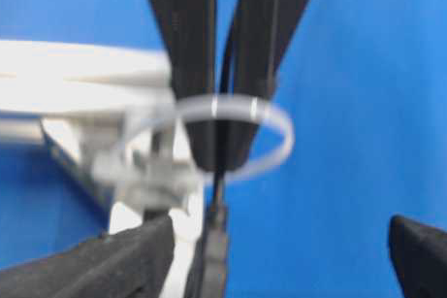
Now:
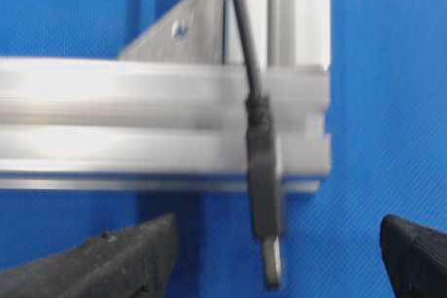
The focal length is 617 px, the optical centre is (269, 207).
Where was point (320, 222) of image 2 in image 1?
out of view
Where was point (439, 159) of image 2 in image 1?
out of view
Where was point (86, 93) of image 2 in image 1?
out of view
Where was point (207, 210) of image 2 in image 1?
out of view
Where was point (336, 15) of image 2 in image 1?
out of view
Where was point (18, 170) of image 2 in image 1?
out of view
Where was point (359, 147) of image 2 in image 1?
out of view
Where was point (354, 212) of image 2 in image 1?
out of view
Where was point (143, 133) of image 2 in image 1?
out of view
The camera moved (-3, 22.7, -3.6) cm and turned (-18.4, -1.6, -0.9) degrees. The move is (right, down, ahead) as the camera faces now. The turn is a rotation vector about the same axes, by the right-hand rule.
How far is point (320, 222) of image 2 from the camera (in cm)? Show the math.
Same point in image 1: out of view, so can't triangulate
Estimated depth ~ 19.4 cm
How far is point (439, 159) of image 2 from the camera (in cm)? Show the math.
Same point in image 1: out of view, so can't triangulate
Estimated depth ~ 20.2 cm
